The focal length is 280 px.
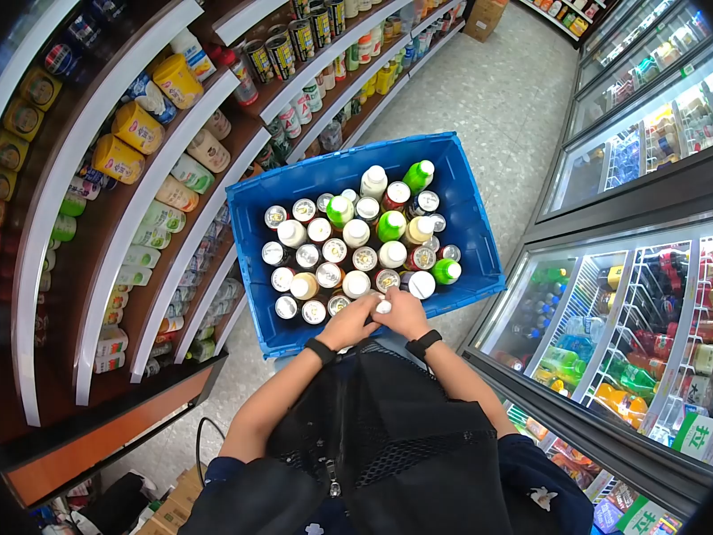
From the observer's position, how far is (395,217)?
0.586 meters

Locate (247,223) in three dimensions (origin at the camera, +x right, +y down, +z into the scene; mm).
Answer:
(-273, -108, 641)

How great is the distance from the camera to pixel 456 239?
75.5 cm

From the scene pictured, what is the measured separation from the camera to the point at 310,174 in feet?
2.346

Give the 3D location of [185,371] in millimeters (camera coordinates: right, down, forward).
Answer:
(-711, 433, 918)

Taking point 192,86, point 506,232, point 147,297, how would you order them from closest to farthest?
point 192,86, point 147,297, point 506,232

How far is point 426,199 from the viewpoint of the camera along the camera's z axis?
2.137ft

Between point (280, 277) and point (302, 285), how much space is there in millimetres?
106

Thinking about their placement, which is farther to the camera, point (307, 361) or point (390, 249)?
point (390, 249)

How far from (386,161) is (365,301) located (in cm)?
38.3

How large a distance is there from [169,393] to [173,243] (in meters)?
0.693

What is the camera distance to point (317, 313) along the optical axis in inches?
25.95

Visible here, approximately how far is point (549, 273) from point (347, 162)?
0.984 m

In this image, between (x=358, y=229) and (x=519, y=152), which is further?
(x=519, y=152)

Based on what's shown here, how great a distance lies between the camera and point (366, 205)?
65.9 centimetres

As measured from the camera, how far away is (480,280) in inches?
25.76

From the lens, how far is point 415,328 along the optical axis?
1.548ft

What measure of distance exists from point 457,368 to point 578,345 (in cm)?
66.7

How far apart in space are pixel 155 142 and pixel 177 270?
368 mm

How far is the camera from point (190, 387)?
0.993 metres

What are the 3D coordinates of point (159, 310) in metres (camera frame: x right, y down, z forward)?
(-0.545, 0.123, 0.609)

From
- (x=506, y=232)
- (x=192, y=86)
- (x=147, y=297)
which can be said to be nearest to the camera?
(x=192, y=86)

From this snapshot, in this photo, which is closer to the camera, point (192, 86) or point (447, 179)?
point (192, 86)
